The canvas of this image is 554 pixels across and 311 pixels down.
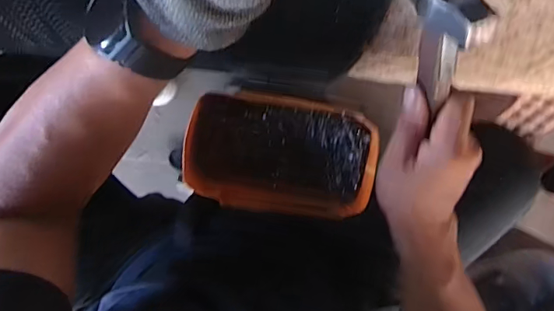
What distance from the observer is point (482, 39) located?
0.281 m

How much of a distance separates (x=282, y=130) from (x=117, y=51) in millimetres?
266

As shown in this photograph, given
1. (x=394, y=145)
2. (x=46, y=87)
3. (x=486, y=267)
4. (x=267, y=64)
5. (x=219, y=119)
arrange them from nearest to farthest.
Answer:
1. (x=46, y=87)
2. (x=394, y=145)
3. (x=219, y=119)
4. (x=486, y=267)
5. (x=267, y=64)

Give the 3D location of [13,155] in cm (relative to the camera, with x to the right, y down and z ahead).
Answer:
(-18.8, 0.0, 33.1)

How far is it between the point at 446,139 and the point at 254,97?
233 millimetres

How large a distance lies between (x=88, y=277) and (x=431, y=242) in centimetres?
38.8

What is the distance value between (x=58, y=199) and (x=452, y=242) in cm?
32.6

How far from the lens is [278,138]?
1.762 ft

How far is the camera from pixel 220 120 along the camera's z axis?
1.677 ft

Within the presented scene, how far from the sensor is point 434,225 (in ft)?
1.296

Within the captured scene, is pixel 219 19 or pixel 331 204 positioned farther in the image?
pixel 331 204

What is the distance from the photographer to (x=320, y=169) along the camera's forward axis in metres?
0.556

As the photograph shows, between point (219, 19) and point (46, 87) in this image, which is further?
point (46, 87)

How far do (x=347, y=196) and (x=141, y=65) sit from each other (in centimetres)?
32.6

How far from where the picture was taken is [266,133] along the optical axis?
53.3 centimetres

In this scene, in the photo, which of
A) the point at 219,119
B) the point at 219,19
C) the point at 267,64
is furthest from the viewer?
the point at 267,64

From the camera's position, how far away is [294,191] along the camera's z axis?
1.815 ft

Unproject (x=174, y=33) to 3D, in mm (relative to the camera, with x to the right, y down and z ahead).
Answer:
(-65, -77, 294)

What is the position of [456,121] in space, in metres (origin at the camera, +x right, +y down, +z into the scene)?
(0.136, -0.026, 0.351)

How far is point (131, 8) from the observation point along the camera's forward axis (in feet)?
0.943

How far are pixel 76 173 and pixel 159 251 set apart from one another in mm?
226

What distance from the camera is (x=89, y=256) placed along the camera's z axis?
54.7 cm

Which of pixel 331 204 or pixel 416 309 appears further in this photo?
pixel 331 204
